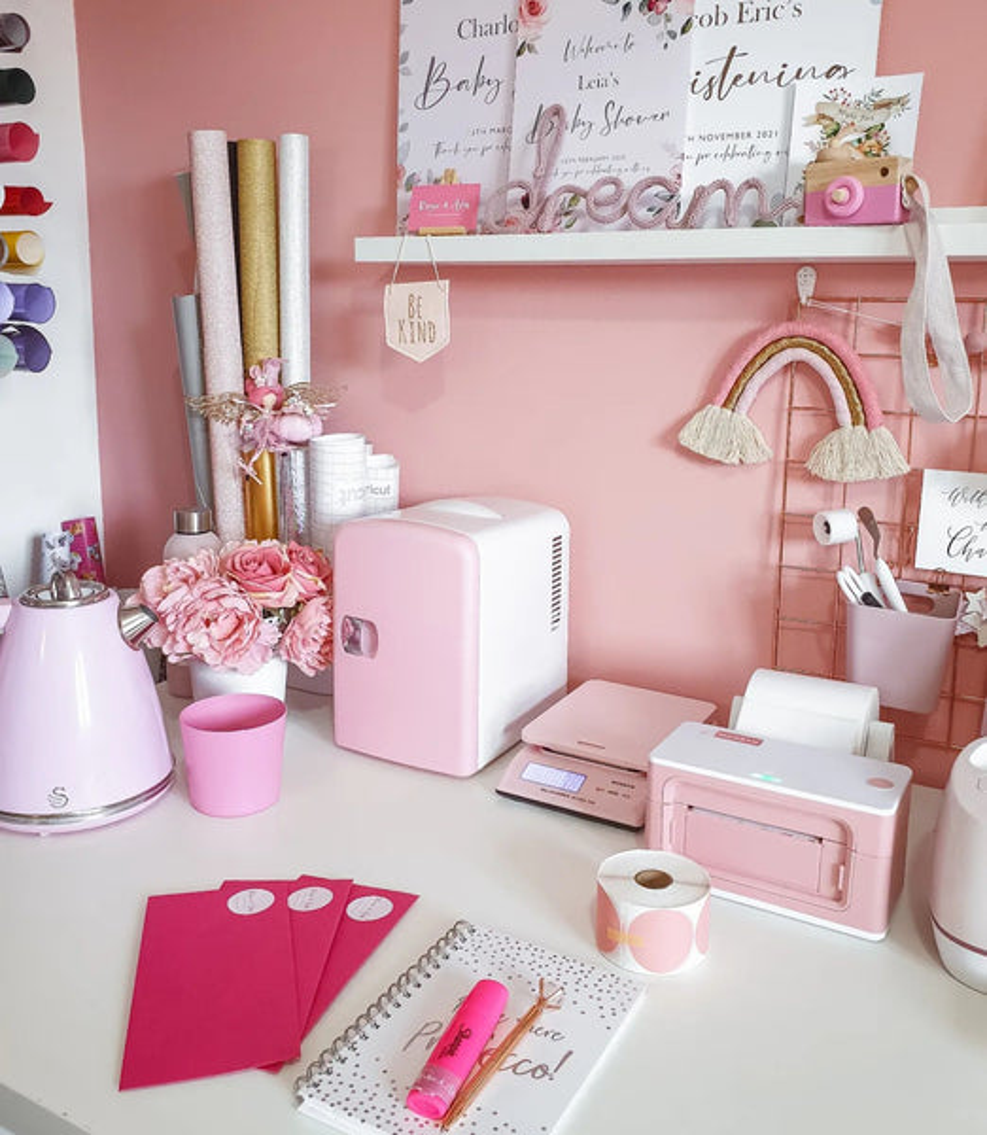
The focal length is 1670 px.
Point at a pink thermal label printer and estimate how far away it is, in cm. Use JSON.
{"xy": [783, 823], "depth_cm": 135.7}
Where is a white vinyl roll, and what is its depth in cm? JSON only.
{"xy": [294, 258], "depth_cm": 172.7}
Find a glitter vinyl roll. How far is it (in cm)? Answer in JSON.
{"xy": [220, 320], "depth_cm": 172.8}
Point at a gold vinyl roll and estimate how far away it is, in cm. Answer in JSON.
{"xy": [259, 301], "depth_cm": 173.5}
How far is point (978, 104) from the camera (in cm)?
144.5
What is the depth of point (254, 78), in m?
1.791
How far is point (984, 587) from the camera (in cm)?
152.1
